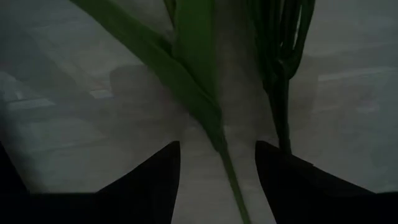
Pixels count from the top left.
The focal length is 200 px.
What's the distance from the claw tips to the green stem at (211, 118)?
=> ~1.8 cm
